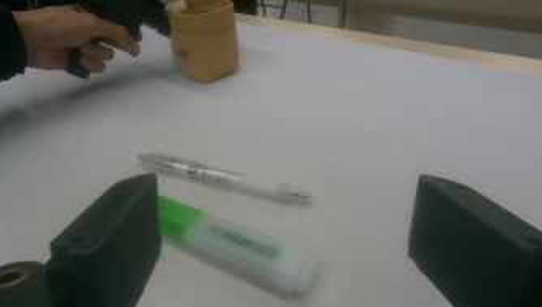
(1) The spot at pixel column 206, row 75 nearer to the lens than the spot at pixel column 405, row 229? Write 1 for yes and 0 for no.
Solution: 0
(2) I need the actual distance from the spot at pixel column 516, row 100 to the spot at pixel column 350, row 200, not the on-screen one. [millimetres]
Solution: 216mm
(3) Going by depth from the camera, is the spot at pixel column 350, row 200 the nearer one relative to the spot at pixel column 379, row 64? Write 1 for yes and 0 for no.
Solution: 1
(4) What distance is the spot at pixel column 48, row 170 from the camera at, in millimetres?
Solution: 290mm
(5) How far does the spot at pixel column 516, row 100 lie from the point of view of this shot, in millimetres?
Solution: 345mm
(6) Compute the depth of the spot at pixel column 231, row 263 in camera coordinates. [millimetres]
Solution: 209mm
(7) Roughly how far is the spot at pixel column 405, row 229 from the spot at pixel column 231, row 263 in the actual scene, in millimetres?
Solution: 111mm
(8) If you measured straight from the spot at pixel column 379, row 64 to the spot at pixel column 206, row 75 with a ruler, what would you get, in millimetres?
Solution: 202mm
